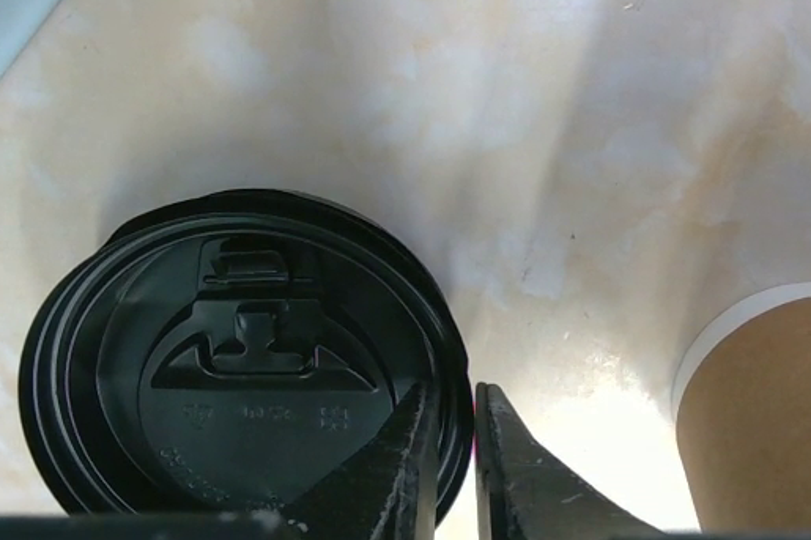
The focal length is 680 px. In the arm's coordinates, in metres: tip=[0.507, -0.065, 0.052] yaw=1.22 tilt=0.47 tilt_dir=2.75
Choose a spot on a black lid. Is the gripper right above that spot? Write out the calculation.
Black lid: pixel (237, 337)
Spot straight below the gripper: (455, 398)
Offset right in the picture ~ -0.048 m
Offset up in the picture ~ 0.013 m
Picture right, in the arm's axes = (cos(yaw), sin(yaw)) = (cos(1.22), sin(1.22)) = (0.344, 0.939)
Picture up, in the arm's axes = (-sin(yaw), cos(yaw)) = (-0.939, 0.344)
Move = offset right * picture right + offset up * picture up = -0.048 * (0.344, 0.939) + 0.013 * (-0.939, 0.344) = (-0.029, -0.041) m
Target = tip + move = (0.507, -0.065) + (-0.029, -0.041) = (0.478, -0.106) m
Distance to move = sqrt((-0.029)**2 + (-0.041)**2) = 0.050 m
Lined up (within 0.02 m)? 0.050 >= 0.02, so no
